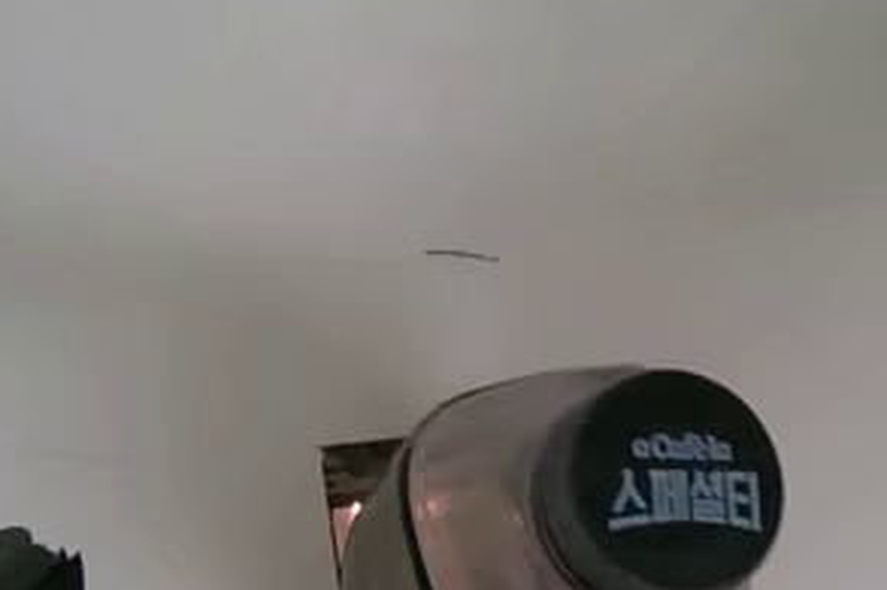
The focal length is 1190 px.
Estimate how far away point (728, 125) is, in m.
0.41
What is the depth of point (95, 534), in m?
0.31
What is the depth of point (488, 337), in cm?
36.5
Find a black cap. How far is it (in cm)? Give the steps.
Pixel: (661, 485)
Edges: (553, 546), (766, 439)
Size in pixels = sqrt((766 - 553)^2 + (546 - 439)^2) = 238 px
Real size: about 4.1 cm
Distance = focal length * real size / size in pixels = 1190 * 4.1 / 238 = 20.5 cm
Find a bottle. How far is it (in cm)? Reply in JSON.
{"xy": [558, 540], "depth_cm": 19.1}
